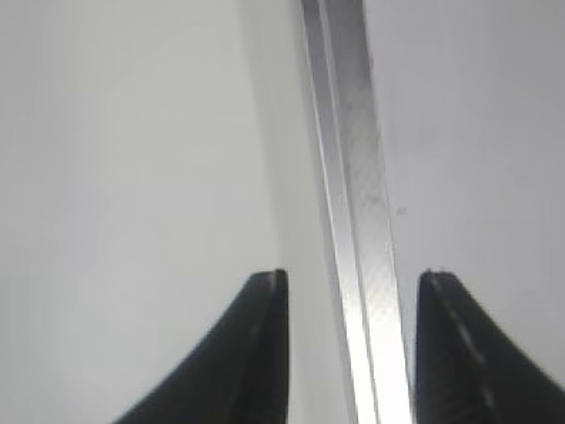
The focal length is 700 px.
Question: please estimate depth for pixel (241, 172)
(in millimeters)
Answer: 225 mm

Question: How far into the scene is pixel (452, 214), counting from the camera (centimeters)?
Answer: 23.0 cm

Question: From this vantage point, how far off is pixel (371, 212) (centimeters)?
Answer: 22.9 cm

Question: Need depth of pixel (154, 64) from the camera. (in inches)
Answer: 8.3 in

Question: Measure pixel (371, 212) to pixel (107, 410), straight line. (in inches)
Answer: 4.6 in

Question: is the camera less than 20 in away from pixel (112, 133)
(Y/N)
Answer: Y

